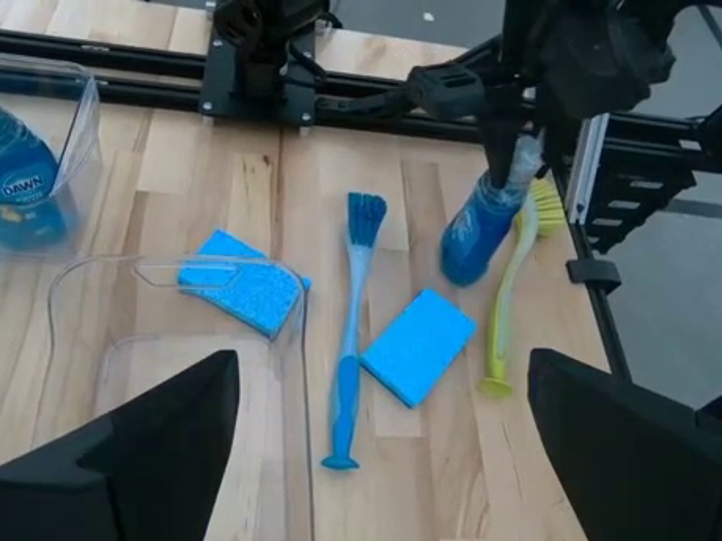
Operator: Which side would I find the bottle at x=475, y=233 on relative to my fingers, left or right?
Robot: Relative to the gripper, the bottle at x=475, y=233 is on the right.
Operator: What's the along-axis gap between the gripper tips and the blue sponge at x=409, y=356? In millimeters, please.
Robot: Projected onto the approach axis, the distance from the fingertips to the blue sponge at x=409, y=356 comes to 308 millimeters.
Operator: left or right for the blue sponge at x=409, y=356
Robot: The side of the gripper that the blue sponge at x=409, y=356 is on is the right.
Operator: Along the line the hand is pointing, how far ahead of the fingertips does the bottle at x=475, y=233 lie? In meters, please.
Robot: Along the tool axis, the bottle at x=475, y=233 sits beyond the tool tip by 0.342 meters.
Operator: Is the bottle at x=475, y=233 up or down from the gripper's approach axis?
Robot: In the gripper frame, pointing straight at the bottle at x=475, y=233 requires the gripper to move down.
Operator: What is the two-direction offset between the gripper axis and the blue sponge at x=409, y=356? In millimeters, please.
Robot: To center the blue sponge at x=409, y=356 on the tool axis, the gripper moves 48 millimeters to the right and 156 millimeters down.
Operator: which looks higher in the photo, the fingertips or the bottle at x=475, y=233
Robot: In the photo, the bottle at x=475, y=233 appears higher than the fingertips.
